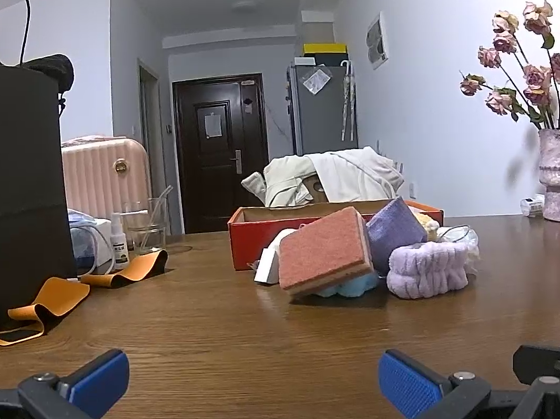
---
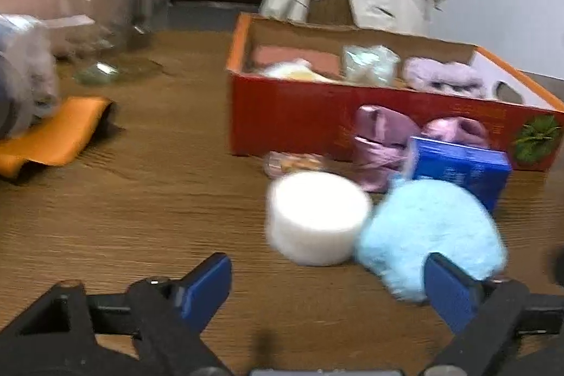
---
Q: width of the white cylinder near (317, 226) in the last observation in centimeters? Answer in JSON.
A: {"value_cm": 6.0}
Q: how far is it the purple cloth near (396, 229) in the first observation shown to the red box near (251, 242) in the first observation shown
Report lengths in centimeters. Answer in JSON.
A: {"value_cm": 22.3}
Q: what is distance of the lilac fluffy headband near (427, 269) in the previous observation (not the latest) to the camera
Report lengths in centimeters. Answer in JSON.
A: {"value_cm": 39.2}
